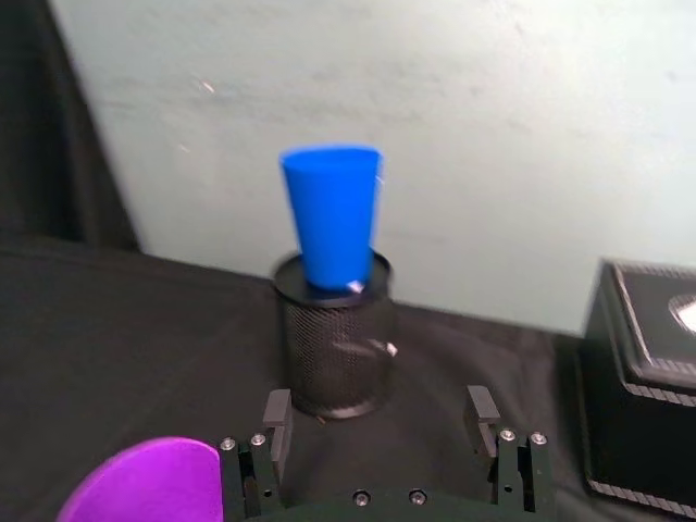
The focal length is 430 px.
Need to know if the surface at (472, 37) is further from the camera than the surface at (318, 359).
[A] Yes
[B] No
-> A
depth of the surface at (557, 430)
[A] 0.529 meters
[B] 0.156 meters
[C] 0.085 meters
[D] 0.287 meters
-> D
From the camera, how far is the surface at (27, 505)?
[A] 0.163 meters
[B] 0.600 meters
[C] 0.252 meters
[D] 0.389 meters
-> C
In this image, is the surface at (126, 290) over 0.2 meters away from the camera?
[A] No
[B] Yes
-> B
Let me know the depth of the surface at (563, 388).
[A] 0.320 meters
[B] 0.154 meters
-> A
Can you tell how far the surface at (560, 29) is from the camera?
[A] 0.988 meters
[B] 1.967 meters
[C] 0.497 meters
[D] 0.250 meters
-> C
